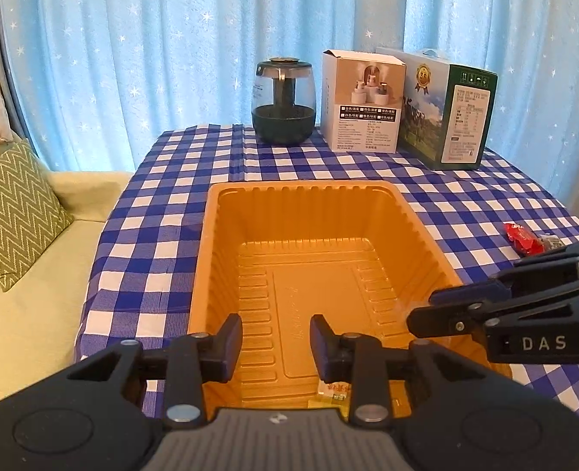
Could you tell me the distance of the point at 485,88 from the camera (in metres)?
0.462

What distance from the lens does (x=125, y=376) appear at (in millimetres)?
69

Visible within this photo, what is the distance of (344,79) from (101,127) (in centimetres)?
88.0

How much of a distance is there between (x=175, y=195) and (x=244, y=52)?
1.756ft

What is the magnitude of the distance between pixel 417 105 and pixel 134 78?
31.31 inches

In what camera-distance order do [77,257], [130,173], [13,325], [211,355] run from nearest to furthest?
[211,355] → [13,325] → [77,257] → [130,173]

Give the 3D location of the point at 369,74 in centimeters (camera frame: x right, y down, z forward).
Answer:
(14.4, -28.6, 51.1)

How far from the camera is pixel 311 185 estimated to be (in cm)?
35.3

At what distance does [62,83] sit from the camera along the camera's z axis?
0.824m

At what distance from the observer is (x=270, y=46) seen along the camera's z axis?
2.432 feet

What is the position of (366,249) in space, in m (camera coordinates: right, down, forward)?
(0.090, 0.016, 0.371)

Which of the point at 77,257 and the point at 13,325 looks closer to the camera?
the point at 13,325

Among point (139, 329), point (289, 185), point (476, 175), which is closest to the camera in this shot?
point (139, 329)

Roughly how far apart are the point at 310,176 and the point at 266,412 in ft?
1.522

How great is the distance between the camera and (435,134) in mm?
519

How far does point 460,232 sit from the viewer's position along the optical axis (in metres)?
0.403

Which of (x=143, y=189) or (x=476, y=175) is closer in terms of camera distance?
(x=143, y=189)

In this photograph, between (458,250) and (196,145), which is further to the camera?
(196,145)

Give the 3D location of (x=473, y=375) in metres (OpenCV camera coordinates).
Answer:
(0.051, 0.038, 0.072)

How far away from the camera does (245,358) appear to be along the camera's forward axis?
0.254 m

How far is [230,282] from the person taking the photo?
294 millimetres

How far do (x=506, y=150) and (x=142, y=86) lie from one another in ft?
3.786

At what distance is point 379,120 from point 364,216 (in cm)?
28.4
